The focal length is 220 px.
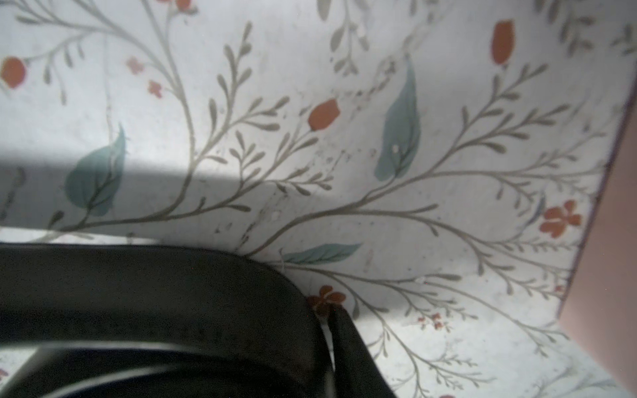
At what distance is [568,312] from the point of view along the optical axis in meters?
0.10

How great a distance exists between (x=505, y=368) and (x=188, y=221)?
0.16m

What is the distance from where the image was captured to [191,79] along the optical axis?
0.06 metres

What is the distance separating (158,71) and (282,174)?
1.69 inches

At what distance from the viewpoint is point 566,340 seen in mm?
105

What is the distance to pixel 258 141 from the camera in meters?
0.07

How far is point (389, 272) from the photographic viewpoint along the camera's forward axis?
0.289 ft

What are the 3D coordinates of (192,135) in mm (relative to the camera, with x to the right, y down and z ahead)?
(-35, -17, 67)

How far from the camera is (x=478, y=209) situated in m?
0.08

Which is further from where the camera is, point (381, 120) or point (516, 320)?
point (516, 320)

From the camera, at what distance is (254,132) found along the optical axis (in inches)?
2.66

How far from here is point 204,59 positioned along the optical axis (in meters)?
0.06

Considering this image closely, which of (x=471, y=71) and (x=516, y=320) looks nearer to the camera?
(x=471, y=71)

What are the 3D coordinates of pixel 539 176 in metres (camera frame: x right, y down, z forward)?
(0.077, -0.006, 0.074)

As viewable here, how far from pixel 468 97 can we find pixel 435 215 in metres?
0.04

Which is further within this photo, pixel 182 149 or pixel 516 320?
pixel 516 320

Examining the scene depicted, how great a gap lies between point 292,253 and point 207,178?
0.04m

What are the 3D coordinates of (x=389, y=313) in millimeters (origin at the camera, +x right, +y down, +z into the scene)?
(35, 48, 97)

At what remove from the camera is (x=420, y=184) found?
0.07 metres

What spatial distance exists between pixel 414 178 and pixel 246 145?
0.181ft
